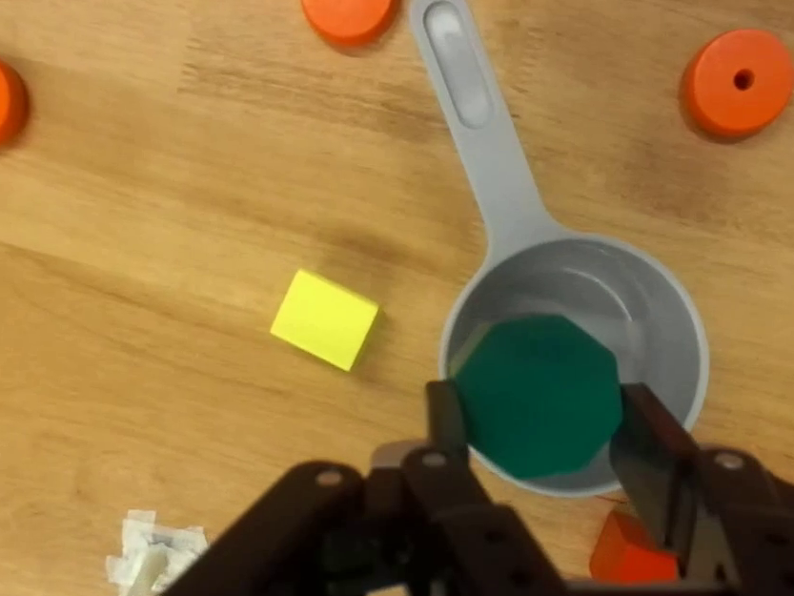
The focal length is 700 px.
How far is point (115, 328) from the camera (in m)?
0.299
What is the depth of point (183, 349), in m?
0.298
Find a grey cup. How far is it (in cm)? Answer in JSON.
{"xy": [693, 314], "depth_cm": 21.5}
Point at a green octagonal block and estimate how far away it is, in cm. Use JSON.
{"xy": [536, 372], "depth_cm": 15.8}
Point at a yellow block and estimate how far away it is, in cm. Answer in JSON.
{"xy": [324, 318], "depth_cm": 26.1}
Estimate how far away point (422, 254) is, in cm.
28.2
